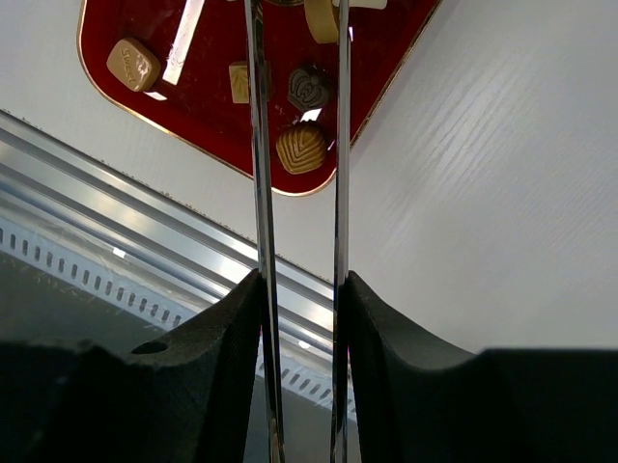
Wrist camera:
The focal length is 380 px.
Input: Point (294, 156) closer than 35 centimetres to the lens?
(a) Yes
(b) No
Output: a
Input: Point (277, 217) is how far from the camera?
(a) 42.9 centimetres
(b) 27.3 centimetres
Output: b
Input: Say whether point (474, 263) is located less than 12 centimetres from the camera that shot this.
(a) No
(b) Yes
Output: a
